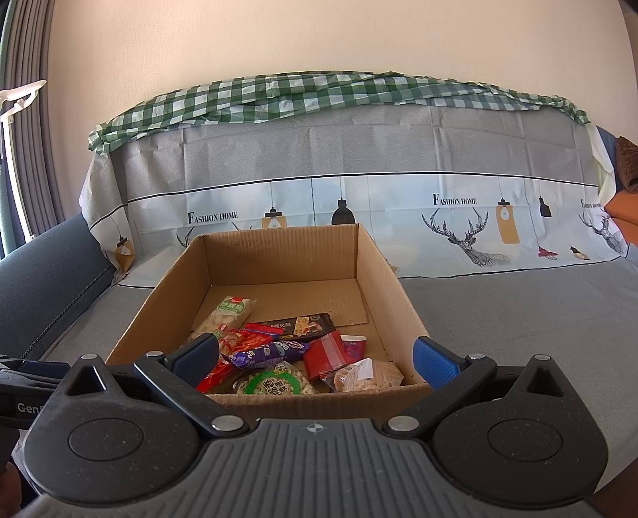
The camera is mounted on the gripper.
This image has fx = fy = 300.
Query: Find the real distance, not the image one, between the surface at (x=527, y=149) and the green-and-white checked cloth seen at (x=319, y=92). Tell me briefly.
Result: It's about 63.2 cm.
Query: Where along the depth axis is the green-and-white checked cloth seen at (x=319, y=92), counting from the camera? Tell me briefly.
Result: It's roughly 63.9 cm from the lens.
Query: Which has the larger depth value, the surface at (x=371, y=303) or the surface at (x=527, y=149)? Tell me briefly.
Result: The surface at (x=527, y=149) lies farther out.
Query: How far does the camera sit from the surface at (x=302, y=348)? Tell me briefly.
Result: The depth is 35.4 cm.
